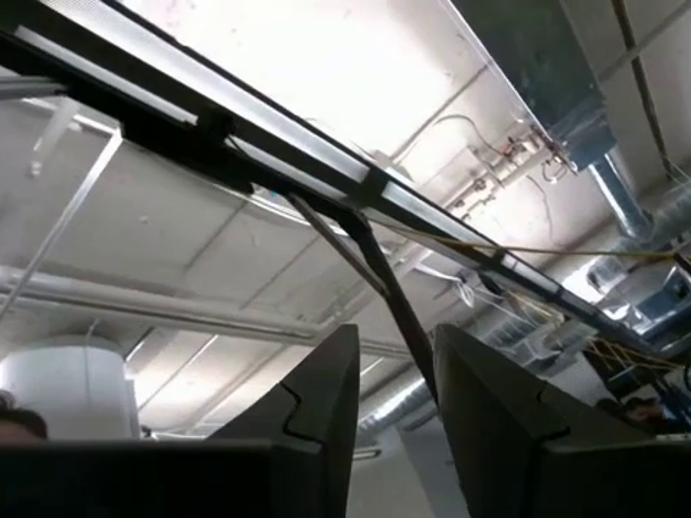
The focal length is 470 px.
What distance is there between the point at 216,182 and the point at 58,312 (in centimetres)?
236.5

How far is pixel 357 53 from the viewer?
229.7cm

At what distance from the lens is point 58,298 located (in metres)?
2.497

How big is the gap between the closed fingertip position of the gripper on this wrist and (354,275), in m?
3.472

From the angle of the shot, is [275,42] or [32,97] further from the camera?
[275,42]

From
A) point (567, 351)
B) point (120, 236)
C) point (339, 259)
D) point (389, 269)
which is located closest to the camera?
point (389, 269)

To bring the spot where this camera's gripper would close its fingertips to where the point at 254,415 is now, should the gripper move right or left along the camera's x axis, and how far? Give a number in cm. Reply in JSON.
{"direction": "left", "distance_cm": 2.7}

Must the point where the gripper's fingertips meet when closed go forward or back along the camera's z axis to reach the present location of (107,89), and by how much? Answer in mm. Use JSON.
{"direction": "forward", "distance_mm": 564}

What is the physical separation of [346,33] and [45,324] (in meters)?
2.317

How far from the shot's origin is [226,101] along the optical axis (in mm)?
1290

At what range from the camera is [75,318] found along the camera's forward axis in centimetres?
277.6

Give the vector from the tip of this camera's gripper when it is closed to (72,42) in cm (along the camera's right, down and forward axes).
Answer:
(-56.8, -46.1, 85.2)

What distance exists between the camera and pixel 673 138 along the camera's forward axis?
3.610 m

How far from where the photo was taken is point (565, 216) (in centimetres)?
386.4

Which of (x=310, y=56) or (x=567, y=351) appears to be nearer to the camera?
(x=310, y=56)

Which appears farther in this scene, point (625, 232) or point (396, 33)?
point (625, 232)

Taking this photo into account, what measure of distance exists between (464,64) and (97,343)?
2.786m

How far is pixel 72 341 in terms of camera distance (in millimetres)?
2869

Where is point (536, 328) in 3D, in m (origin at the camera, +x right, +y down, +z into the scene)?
(2.132, 0.778, 5.107)

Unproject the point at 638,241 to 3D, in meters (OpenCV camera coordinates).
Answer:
(2.738, -0.169, 4.230)

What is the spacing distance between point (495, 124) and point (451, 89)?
1.538 feet

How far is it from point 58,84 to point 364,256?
2.164 ft

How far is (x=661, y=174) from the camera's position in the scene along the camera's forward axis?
12.847 feet

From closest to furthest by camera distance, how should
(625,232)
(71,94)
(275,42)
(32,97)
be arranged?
(32,97) < (71,94) < (275,42) < (625,232)

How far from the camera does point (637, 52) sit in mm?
2835

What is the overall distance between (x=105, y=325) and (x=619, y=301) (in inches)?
190.20

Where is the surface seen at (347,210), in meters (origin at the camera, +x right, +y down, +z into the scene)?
(0.006, -0.110, 1.070)
